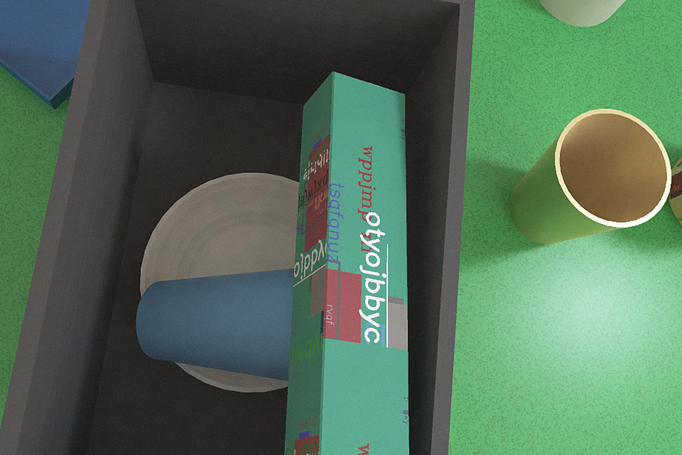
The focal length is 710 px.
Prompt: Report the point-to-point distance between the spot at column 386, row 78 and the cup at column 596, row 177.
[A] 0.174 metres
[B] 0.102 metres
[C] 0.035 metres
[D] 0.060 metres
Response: [A] 0.174 metres

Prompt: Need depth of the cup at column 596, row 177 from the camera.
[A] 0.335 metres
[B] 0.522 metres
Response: [B] 0.522 metres

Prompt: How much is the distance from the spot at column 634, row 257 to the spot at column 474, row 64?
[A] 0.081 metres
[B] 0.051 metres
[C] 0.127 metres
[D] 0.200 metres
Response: [D] 0.200 metres

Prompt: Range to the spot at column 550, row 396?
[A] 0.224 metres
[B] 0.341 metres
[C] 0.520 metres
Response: [C] 0.520 metres

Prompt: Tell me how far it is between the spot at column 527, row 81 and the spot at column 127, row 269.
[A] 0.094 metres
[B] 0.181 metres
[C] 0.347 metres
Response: [C] 0.347 metres

